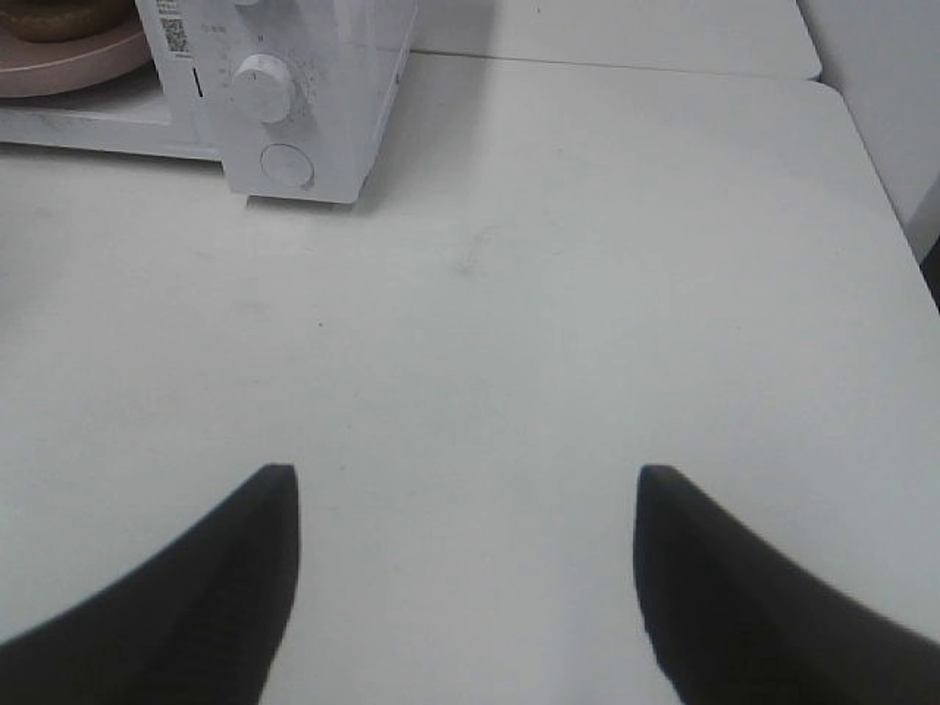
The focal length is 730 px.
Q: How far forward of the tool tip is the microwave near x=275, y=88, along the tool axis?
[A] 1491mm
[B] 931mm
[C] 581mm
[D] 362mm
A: [D]
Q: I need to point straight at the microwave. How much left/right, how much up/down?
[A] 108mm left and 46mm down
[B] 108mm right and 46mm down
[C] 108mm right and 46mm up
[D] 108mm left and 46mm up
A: [D]
